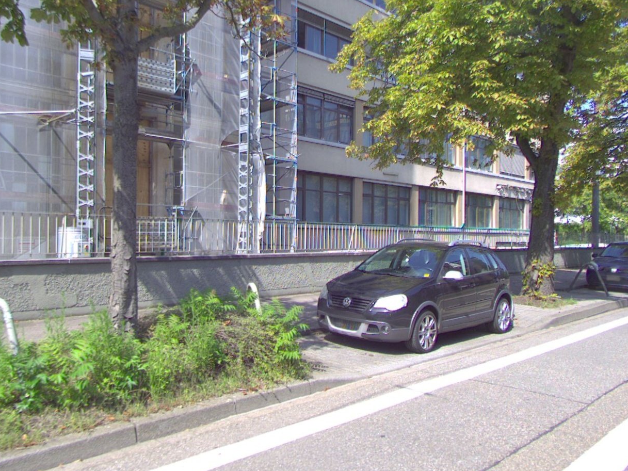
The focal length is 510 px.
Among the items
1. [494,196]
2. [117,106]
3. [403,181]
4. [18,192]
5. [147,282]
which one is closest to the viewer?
[117,106]

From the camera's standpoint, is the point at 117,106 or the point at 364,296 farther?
the point at 364,296

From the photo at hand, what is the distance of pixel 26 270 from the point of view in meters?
7.57

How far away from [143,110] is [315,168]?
70.4 ft

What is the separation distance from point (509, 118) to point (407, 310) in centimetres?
580

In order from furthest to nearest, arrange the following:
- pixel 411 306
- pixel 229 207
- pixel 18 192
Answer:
1. pixel 229 207
2. pixel 18 192
3. pixel 411 306

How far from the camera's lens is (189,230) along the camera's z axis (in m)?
16.7

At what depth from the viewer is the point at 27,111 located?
11.4 m

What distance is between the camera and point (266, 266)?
37.8ft

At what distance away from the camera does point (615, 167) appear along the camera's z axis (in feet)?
78.4

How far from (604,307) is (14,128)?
14.9 metres

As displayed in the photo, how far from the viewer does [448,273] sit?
8459mm

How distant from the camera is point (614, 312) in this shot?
11.8 metres

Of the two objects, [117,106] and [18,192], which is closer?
[117,106]

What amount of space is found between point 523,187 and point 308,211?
2497 cm

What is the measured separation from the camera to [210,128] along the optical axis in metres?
15.7

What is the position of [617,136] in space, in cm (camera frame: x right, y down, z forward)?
(1214, -385, 2294)

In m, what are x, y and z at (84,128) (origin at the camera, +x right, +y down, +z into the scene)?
(-6.30, -2.86, 13.35)

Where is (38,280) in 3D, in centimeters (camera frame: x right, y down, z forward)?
(-444, 70, 776)

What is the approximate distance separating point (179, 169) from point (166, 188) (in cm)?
93

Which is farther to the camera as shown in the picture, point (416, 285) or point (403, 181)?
point (403, 181)

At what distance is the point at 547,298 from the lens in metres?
12.1

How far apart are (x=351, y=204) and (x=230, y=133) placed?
40.7 ft
